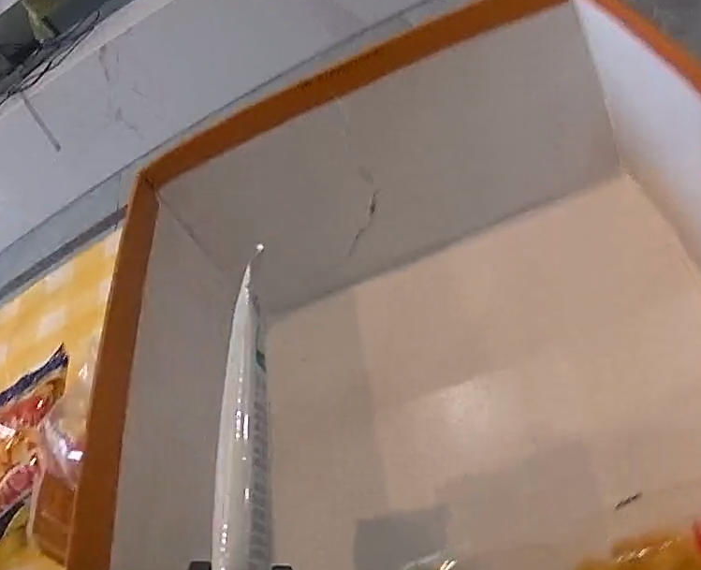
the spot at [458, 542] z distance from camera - 242 mm
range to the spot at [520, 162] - 323 mm
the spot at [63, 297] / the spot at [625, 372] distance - 412 mm
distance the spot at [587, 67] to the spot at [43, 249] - 1566 mm
